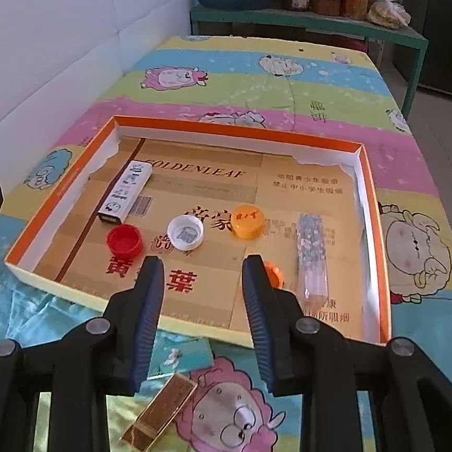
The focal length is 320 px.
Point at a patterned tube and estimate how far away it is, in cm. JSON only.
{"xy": [312, 251], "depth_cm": 24.3}
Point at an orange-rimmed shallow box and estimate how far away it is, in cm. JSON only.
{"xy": [67, 180], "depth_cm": 31.0}
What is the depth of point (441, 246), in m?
0.256
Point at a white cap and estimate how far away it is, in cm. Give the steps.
Location: (186, 233)
Edges: (166, 233), (203, 233)
Size in pixels = 203 - 166 = 37 px
Actual size ≈ 3.2 cm
Depth = focal length × actual size / size in pixels = 320 × 3.2 / 37 = 27.7 cm
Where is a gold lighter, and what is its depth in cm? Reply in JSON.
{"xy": [160, 412], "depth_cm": 16.0}
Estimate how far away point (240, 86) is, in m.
0.511
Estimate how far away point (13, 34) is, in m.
0.305
